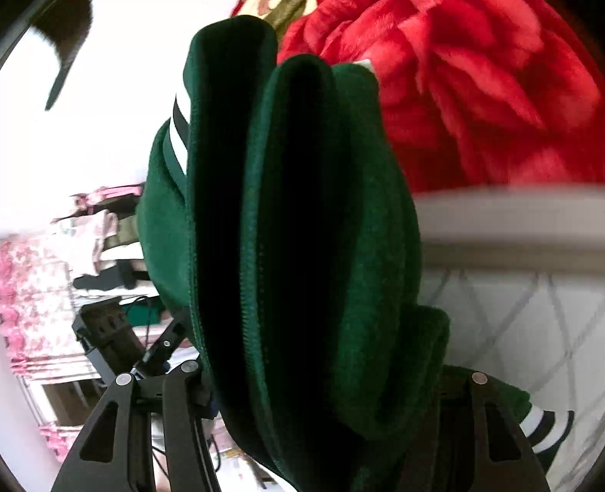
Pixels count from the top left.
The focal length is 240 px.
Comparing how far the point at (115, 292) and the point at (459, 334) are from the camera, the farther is the point at (115, 292).
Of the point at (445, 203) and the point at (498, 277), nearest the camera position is the point at (498, 277).
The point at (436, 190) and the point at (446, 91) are 112 millimetres apart.
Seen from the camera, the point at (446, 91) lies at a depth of 174 millimetres.
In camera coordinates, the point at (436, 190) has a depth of 208 millimetres.
